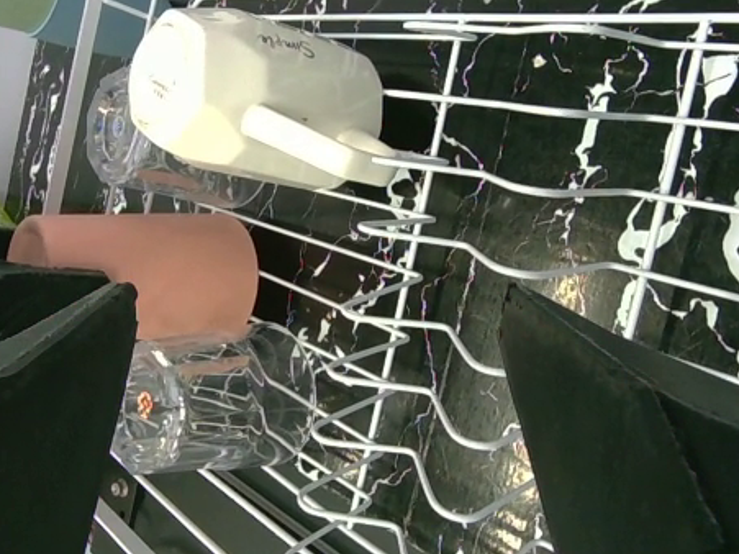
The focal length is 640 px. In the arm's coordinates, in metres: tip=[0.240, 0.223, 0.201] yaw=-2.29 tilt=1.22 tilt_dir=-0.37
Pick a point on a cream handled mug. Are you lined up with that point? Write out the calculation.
Cream handled mug: pixel (249, 95)
Spot straight below the gripper: (600, 324)
Offset right in the picture ≈ -0.098 m
Offset up in the picture ≈ 0.099 m
Picture right, in the arm's axes = (cos(yaw), sin(yaw)) = (cos(-2.29), sin(-2.29)) = (-0.659, -0.752)
Picture up, in the arm's axes = (-sin(yaw), cos(yaw)) = (0.752, -0.659)
Move = offset right × picture right + offset up × picture up = -0.098 × (-0.659, -0.752) + 0.099 × (0.752, -0.659) = (0.139, 0.008) m
New position = tip + move = (0.240, 0.223) + (0.139, 0.008) = (0.379, 0.231) m
Length of the move = √(0.139² + 0.008²) = 0.139 m
Lined up (within 0.02 m)? 0.139 ≥ 0.02, so no
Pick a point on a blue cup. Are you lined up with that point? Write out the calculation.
Blue cup: pixel (122, 30)
Spot straight below the gripper: (600, 324)
Offset right in the picture ≈ -0.320 m
Offset up in the picture ≈ 0.236 m
Picture right, in the arm's axes = (cos(yaw), sin(yaw)) = (cos(-2.29), sin(-2.29)) = (-0.659, -0.752)
Picture up, in the arm's axes = (-sin(yaw), cos(yaw)) = (0.752, -0.659)
Move = offset right × picture right + offset up × picture up = -0.320 × (-0.659, -0.752) + 0.236 × (0.752, -0.659) = (0.388, 0.085) m
New position = tip + move = (0.240, 0.223) + (0.388, 0.085) = (0.628, 0.308) m
Length of the move = √(0.388² + 0.085²) = 0.397 m
Lined up (within 0.02 m)? 0.397 ≥ 0.02, so no
